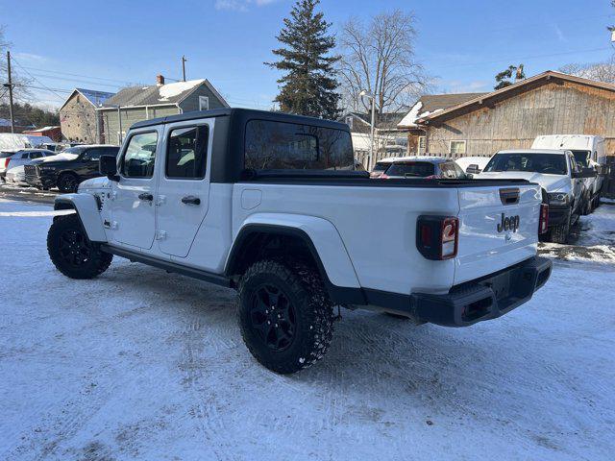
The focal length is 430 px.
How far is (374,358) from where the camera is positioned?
351cm

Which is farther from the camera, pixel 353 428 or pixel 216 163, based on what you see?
pixel 216 163

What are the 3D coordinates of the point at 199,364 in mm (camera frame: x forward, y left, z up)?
(3314, 830, -1029)

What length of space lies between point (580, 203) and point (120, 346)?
10514 millimetres

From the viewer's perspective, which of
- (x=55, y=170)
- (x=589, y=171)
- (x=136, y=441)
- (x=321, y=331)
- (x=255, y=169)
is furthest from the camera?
(x=55, y=170)

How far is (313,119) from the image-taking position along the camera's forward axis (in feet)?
13.9

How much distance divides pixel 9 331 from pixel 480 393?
396cm

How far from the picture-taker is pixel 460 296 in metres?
2.44

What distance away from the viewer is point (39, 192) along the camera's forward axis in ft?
55.4

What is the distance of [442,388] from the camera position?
306 centimetres

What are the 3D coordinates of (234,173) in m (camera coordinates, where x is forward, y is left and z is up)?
(3.38, 0.57, 0.45)

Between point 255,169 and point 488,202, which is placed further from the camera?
point 255,169

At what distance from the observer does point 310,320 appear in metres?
2.88

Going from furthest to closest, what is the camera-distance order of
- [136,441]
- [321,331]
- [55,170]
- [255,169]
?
[55,170], [255,169], [321,331], [136,441]

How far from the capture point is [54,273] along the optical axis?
5715 mm

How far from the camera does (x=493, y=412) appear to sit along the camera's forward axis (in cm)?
276

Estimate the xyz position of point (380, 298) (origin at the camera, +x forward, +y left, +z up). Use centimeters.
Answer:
(261, -44, -41)

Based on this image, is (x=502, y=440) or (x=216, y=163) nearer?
(x=502, y=440)

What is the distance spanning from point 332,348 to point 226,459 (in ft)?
5.10

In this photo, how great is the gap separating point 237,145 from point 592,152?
14.1 m

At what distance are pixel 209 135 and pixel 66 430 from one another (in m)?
2.27

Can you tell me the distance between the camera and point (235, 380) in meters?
3.10

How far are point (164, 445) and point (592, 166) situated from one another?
14.2m
